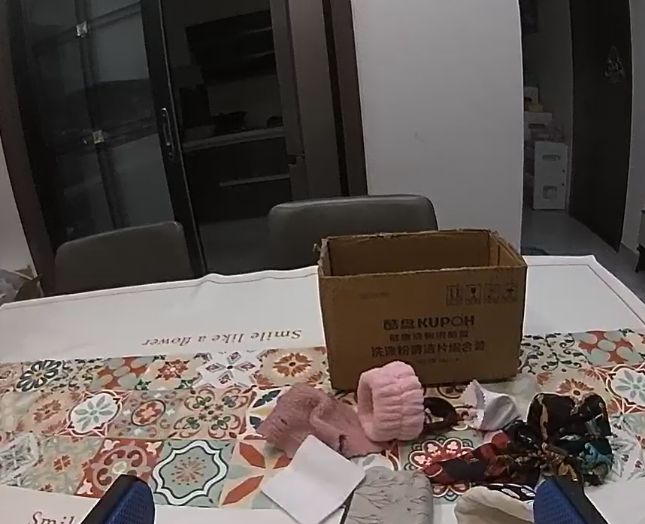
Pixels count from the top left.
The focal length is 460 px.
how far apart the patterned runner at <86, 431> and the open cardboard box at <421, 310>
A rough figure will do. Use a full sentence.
Taking depth into account, the patterned runner at <86, 431> and the open cardboard box at <421, 310> are 457 mm apart.
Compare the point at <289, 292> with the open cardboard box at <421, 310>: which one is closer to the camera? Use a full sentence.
Of the point at <289, 292> and the open cardboard box at <421, 310>, the camera is closer to the open cardboard box at <421, 310>.
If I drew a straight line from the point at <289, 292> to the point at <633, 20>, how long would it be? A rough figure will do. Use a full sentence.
A string stretched from the point at <289, 292> to the point at <633, 20> would measure 2857 mm.
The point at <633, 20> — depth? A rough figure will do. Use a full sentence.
Looking through the camera, the point at <633, 20> is about 2125 mm away.
